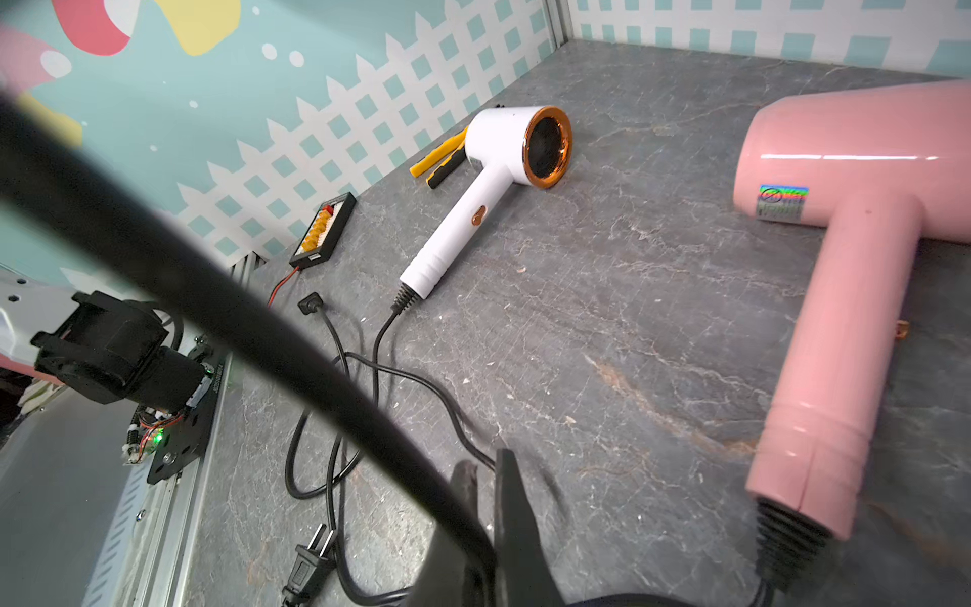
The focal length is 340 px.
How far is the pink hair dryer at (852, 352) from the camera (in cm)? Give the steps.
Physical span ~ 21.4 cm
Endpoints: (852, 90), (852, 523)
Span in pixels = 523 - 90 = 433 px
Depth = focal length * physical span / span in pixels = 340 * 21.4 / 433 = 16.8 cm
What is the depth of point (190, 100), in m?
0.517
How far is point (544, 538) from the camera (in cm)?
19.3
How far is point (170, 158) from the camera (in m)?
0.543
